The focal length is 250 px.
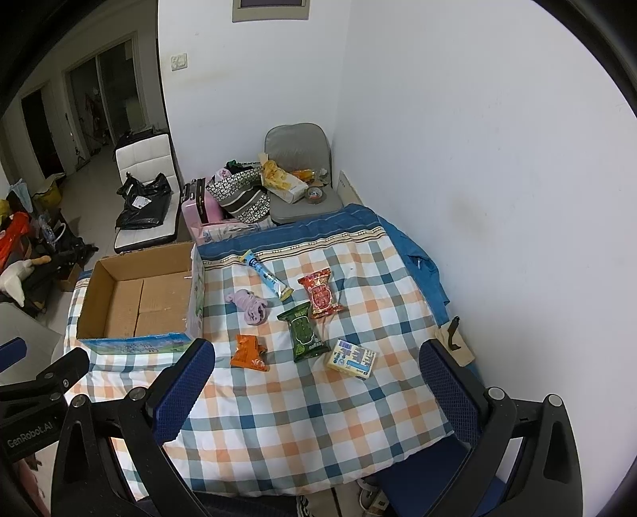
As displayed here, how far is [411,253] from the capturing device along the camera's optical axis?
27.70 inches

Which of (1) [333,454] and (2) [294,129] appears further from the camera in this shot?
(2) [294,129]

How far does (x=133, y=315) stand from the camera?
530 mm

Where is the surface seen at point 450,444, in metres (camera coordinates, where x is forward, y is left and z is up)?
(0.420, -0.326, -0.422)

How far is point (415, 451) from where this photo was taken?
41.0 cm

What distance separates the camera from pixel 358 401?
18.94 inches

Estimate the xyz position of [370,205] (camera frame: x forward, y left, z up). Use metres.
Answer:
(1.084, -0.247, 0.303)

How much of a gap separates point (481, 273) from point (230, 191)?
46.18 inches

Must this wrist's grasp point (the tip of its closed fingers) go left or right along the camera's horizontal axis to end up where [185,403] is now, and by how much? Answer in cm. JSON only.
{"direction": "left", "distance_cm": 5.3}

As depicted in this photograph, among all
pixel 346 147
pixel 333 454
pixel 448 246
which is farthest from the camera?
pixel 346 147

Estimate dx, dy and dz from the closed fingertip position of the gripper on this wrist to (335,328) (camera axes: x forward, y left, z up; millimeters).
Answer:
(459, -45, -103)

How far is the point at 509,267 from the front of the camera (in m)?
0.421

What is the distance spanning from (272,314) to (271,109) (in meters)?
1.194

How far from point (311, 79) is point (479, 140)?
3.531 ft

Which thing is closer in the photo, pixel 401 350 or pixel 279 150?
pixel 401 350

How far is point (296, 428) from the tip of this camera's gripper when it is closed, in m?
0.417

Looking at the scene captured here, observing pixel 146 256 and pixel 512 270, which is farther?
pixel 146 256

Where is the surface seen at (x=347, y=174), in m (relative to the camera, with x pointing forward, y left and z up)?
(1.281, -0.174, 0.534)

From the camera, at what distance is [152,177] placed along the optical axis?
120.7cm

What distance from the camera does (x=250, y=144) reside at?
131.3 cm

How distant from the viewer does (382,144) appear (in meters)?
0.856

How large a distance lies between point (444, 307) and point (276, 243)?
518 millimetres

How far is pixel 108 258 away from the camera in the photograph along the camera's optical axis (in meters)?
0.512

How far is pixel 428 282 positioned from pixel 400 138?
50.4cm

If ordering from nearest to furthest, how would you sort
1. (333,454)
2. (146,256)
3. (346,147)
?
(333,454)
(146,256)
(346,147)

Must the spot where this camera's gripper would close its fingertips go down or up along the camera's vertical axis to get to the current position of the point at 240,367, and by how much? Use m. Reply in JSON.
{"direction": "down", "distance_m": 0.174}
